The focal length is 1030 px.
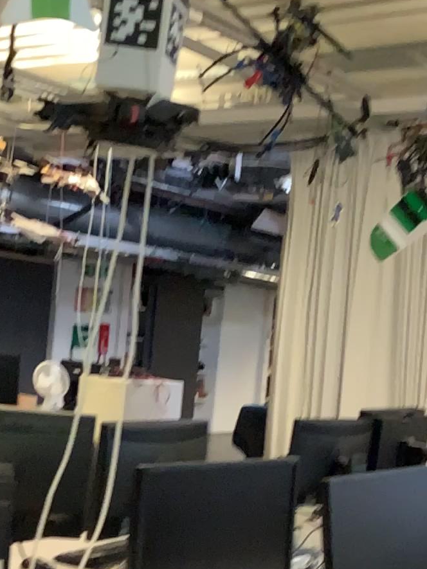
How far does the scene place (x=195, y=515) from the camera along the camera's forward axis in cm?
237

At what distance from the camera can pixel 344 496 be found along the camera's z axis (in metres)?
2.79

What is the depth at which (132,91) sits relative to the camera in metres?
1.90

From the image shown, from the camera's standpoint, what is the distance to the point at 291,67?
244 centimetres

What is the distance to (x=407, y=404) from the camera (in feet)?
14.5

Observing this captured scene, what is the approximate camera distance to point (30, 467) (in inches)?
108

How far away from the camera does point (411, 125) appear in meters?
3.06
